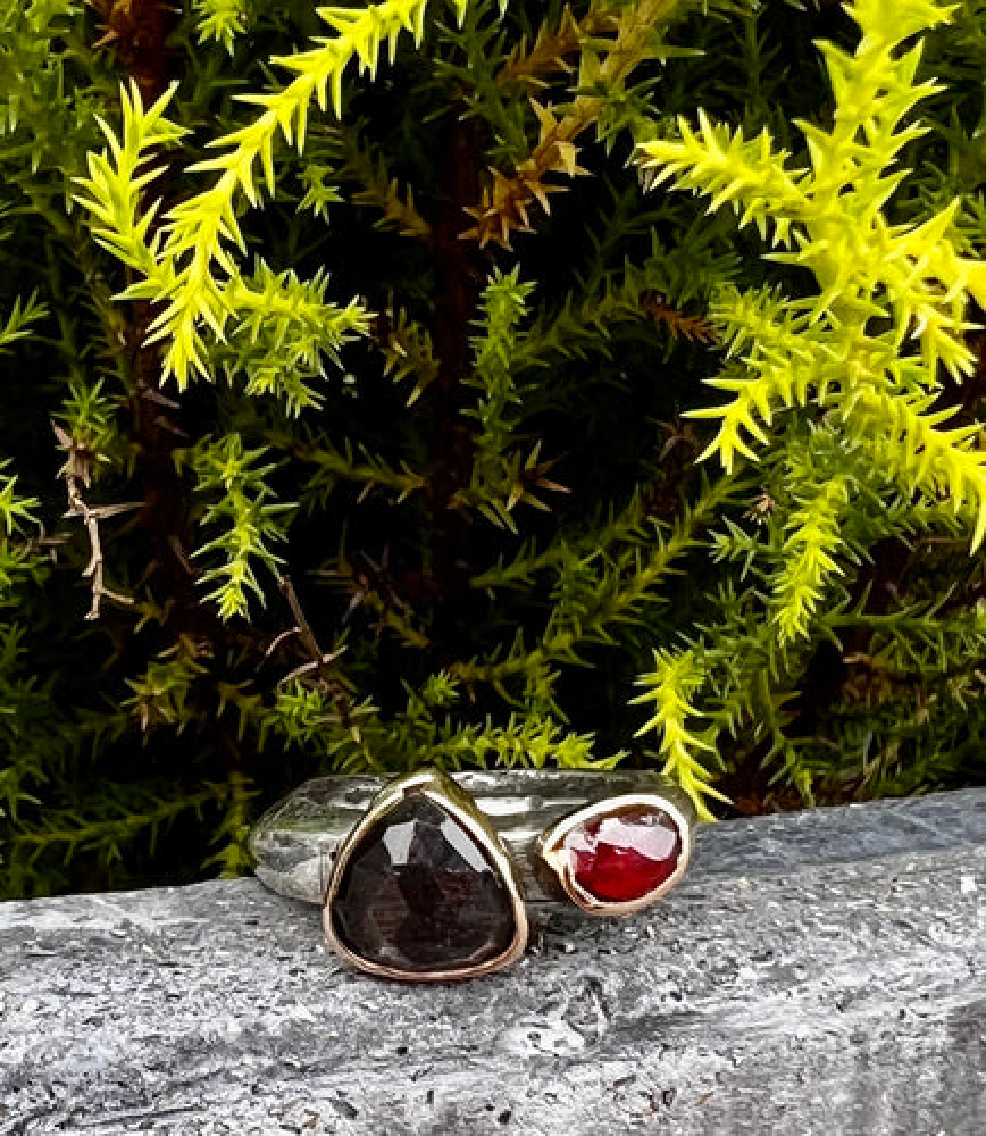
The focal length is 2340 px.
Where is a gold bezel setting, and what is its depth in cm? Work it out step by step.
Location: (473, 832)
Edge pixels: (412, 773), (448, 980)
Apparent size = √((448 - 412)² + (980 - 773)²) = 210 px
Real size ≈ 1.0 cm
Depth = focal length · real size / apparent size = 2340 · 1.0 / 210 = 11.1 cm
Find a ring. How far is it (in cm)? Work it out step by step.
Location: (469, 859)
Edge pixels: (260, 878), (691, 837)
Apparent size = √((691 - 260)² + (878 - 837)²) = 433 px
Real size ≈ 2.1 cm
Depth = focal length · real size / apparent size = 2340 · 2.1 / 433 = 11.3 cm
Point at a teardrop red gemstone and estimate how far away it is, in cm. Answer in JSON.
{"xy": [623, 853], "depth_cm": 11.4}
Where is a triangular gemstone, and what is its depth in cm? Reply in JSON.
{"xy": [423, 896], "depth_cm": 11.2}
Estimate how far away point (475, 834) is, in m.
0.112
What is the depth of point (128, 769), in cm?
14.1
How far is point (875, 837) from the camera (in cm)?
12.8
